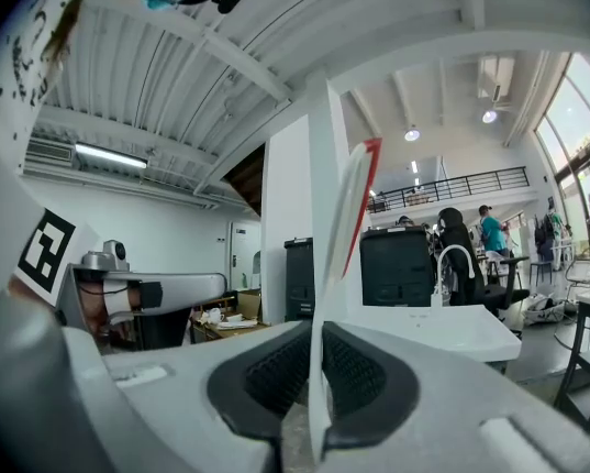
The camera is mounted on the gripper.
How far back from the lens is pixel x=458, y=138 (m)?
3.72

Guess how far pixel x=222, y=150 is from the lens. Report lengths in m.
2.40

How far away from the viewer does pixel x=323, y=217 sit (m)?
0.95

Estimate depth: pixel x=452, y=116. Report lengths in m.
3.53

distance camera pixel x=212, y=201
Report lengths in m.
3.63

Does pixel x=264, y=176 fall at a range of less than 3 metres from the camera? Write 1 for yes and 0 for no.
1

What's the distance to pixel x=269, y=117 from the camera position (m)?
1.59

